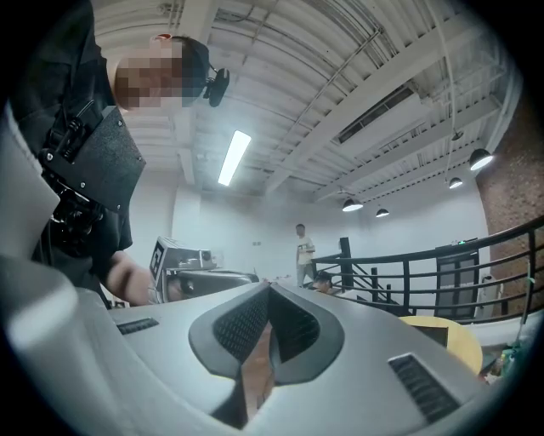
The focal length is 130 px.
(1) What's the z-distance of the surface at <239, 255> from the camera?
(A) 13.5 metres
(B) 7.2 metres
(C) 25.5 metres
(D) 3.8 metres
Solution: D
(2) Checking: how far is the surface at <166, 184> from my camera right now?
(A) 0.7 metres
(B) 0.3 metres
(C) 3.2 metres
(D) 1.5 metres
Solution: C
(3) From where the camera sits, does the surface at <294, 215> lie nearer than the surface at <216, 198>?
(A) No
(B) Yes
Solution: A
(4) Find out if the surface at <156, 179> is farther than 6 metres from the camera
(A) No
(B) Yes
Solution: A
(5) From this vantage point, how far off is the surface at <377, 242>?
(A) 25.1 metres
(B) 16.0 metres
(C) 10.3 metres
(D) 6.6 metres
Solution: D
